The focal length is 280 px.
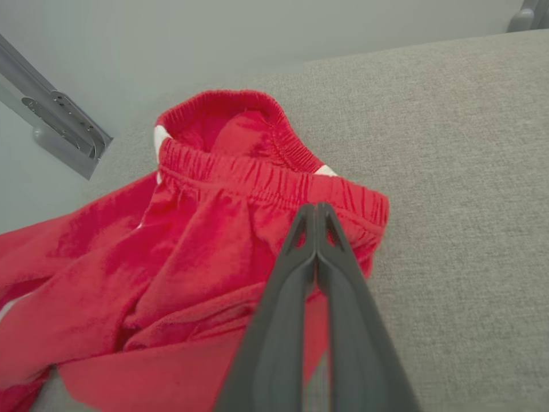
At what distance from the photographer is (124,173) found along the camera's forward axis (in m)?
0.27

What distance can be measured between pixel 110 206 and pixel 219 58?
1.550ft

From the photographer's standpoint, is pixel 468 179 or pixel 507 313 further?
pixel 468 179

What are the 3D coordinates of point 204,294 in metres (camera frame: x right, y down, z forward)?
(-0.034, 0.043, 0.142)

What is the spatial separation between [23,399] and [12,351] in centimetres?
3.2

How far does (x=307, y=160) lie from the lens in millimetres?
198

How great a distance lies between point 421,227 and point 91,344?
0.19 meters

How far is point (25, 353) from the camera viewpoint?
16.0 centimetres

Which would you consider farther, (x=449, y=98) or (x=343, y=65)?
(x=343, y=65)

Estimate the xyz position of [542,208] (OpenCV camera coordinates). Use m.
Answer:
(0.154, 0.002, 0.142)

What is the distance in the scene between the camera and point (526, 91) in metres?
0.19

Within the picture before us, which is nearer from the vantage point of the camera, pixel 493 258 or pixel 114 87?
pixel 493 258

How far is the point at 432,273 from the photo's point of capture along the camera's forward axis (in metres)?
0.14

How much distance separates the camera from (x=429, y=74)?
0.23m

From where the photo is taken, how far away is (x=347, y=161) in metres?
0.20

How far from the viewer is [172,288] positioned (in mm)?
146

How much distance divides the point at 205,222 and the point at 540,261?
179mm

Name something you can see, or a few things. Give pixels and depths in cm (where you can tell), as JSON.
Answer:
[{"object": "red shorts", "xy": [165, 257]}, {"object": "waistband", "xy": [257, 180], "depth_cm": 15.9}]
